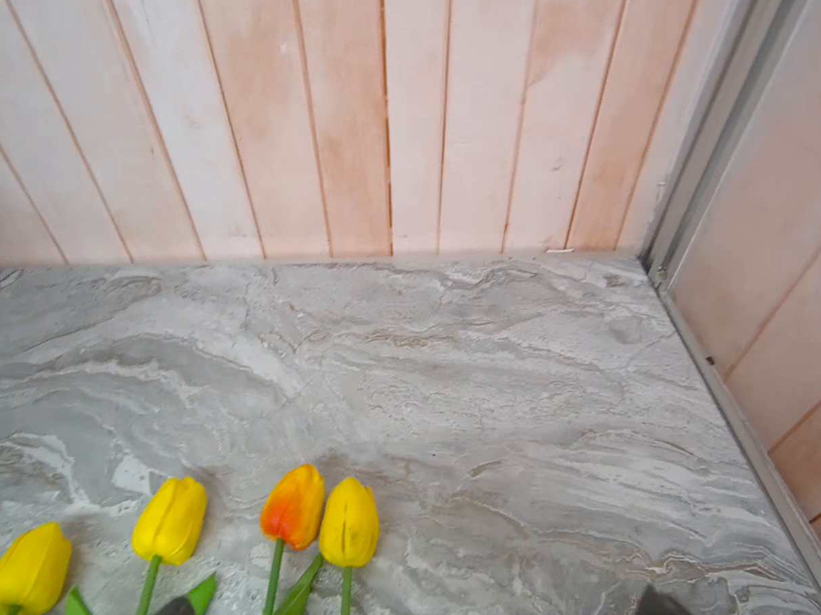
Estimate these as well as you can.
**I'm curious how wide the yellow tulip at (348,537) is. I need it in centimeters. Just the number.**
3.3

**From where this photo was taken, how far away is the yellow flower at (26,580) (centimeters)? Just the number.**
24.1

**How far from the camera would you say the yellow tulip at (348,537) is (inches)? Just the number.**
9.8

